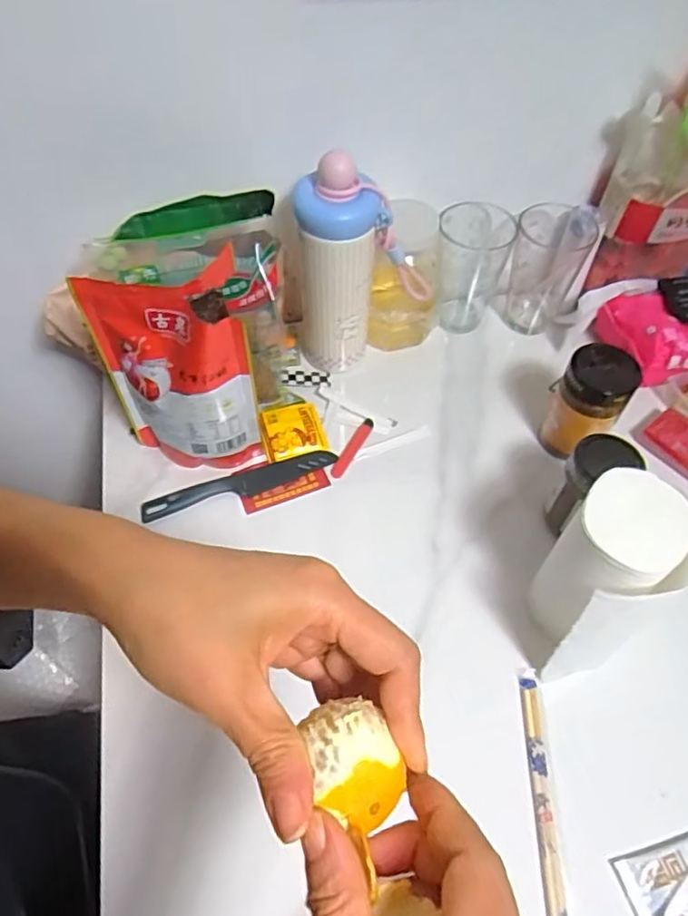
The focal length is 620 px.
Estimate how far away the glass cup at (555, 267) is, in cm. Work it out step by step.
Edges: (561, 204), (538, 333)
True size ≈ 15.3 cm
Size in pixels = √((561 - 538)² + (333 - 204)²) = 131 px
Distance = focal length × true size / size in pixels = 620 × 15.3 / 131 = 72.4 cm
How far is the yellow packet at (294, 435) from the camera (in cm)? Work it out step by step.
Edges: (262, 436), (322, 423)
True size ≈ 6.5 cm
Size in pixels = √((322 - 262)² + (436 - 423)²) = 61 px
Distance = focal length × true size / size in pixels = 620 × 6.5 / 61 = 66.1 cm
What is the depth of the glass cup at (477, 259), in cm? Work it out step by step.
Edges: (473, 201), (471, 331)
True size ≈ 15.2 cm
Size in pixels = √((473 - 471)² + (331 - 201)²) = 130 px
Distance = focal length × true size / size in pixels = 620 × 15.2 / 130 = 72.5 cm
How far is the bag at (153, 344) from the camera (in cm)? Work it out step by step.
Edges: (69, 279), (261, 452)
True size ≈ 23.2 cm
Size in pixels = √((261 - 69)² + (452 - 279)²) = 258 px
Distance = focal length × true size / size in pixels = 620 × 23.2 / 258 = 55.8 cm
